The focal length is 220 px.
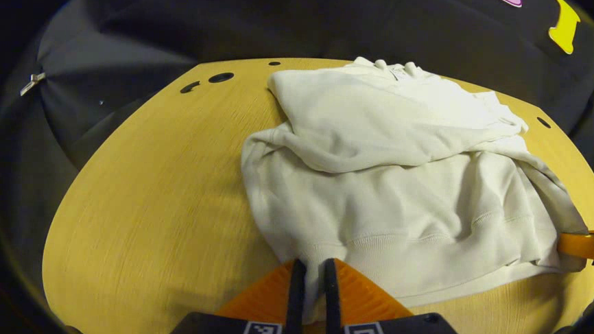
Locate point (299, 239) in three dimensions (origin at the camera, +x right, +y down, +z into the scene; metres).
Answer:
(0.001, 0.056, 0.143)

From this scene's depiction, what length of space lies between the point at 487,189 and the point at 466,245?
0.074 metres

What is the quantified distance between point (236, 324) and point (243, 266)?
8.5 centimetres

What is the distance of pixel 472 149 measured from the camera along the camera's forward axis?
187mm

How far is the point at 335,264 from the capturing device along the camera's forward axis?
0.122 metres

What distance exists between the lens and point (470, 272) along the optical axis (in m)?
0.105

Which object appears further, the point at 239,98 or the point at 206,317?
the point at 239,98

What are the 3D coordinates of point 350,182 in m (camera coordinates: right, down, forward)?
(0.045, 0.015, 0.178)

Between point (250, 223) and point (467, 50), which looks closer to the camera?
point (250, 223)

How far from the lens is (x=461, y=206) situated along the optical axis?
0.156 m

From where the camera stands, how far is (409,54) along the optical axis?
15.26 inches

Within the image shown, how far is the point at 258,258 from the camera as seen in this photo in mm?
147

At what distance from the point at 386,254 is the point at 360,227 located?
30 millimetres

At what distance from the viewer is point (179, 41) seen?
40.5 centimetres

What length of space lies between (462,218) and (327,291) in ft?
0.462

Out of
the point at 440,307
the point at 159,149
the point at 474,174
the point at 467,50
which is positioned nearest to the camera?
the point at 440,307

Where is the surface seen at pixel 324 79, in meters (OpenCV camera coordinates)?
(0.034, -0.133, 0.269)

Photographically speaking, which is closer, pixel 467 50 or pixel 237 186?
pixel 237 186

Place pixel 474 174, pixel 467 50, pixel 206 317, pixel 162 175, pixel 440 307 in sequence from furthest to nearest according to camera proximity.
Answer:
pixel 467 50 > pixel 162 175 > pixel 474 174 > pixel 440 307 > pixel 206 317

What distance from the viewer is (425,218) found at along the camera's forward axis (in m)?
0.152

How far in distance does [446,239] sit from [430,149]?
9.9cm

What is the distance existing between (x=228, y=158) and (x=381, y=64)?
14.80 inches

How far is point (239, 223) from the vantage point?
170 mm
